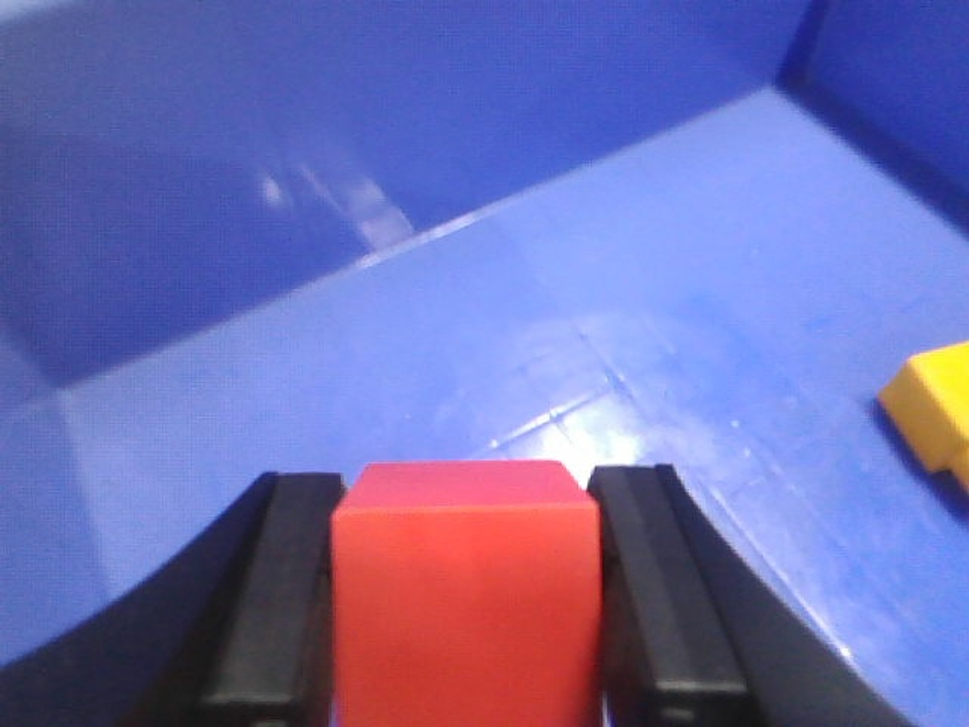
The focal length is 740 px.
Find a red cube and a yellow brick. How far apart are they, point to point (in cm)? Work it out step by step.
Red cube: at (462, 583), depth ≈ 8.9 cm
Yellow brick: at (936, 406), depth ≈ 26.6 cm
Offset across the image ≈ 16.8 cm
Depth offset = 26.6 - 8.9 = 17.7 cm
Distance = sqrt(offset across the image^2 + depth offset^2) = sqrt(16.8^2 + 17.7^2) = 24.4 cm
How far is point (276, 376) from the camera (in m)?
0.325
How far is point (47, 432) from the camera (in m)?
0.297
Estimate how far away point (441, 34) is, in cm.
28.8
